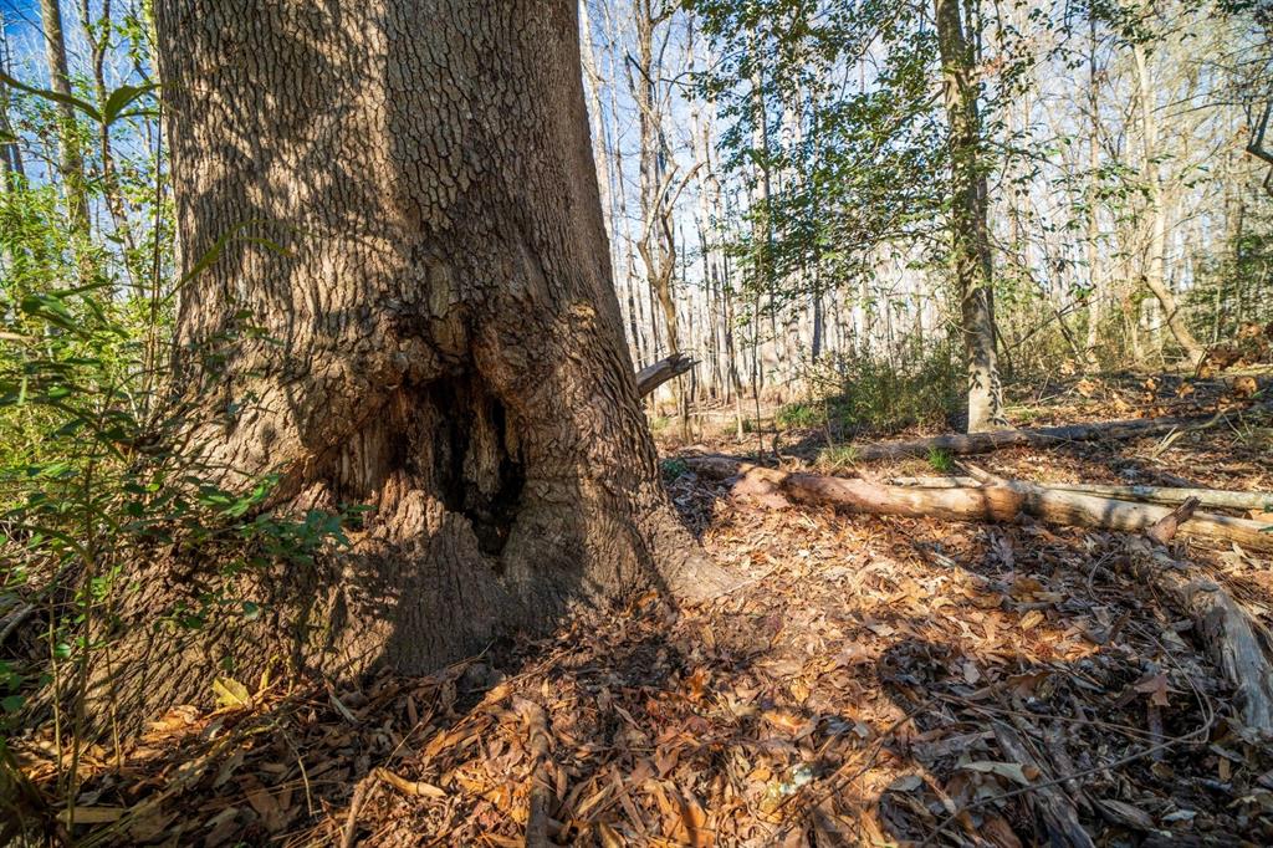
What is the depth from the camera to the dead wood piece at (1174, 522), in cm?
277.7
